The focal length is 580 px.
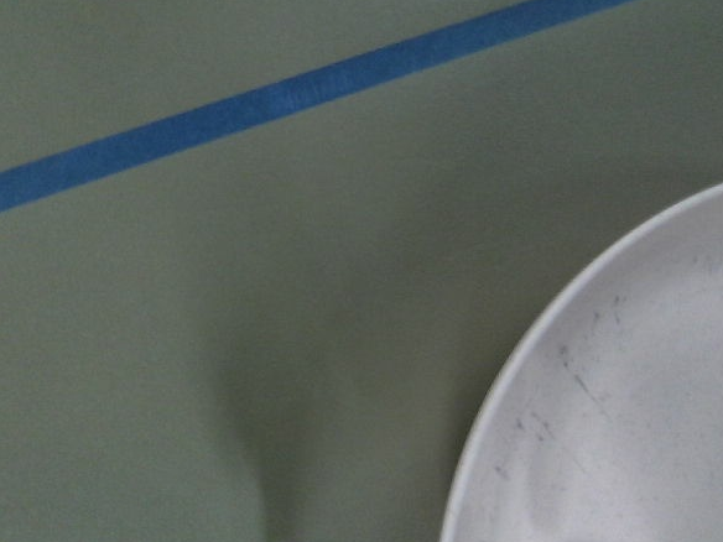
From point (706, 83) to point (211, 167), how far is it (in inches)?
6.08

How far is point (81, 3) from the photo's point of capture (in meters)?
0.153

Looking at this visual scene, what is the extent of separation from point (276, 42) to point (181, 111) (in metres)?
0.033

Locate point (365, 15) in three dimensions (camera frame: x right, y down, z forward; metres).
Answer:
(0.001, -0.073, 0.165)

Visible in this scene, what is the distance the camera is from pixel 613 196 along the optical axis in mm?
176

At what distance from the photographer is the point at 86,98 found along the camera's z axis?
0.500 feet

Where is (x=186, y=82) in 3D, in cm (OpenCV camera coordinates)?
(-4.8, -5.1, 15.7)

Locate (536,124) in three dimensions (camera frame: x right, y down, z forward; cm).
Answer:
(5.2, -4.4, 17.2)

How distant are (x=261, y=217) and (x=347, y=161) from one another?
1.13 inches

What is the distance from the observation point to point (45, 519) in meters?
0.148

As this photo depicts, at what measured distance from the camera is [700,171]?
18.0 cm

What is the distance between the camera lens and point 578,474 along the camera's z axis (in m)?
0.166

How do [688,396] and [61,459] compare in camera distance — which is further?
[688,396]

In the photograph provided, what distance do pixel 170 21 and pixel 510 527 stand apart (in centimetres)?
16.8

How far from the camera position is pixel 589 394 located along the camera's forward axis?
6.56 inches

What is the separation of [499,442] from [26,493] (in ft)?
0.410

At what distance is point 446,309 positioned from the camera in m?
0.166

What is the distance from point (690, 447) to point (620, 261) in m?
0.064

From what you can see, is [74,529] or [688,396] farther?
[688,396]

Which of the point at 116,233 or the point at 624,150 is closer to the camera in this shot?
the point at 116,233

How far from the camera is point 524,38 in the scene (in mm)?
172
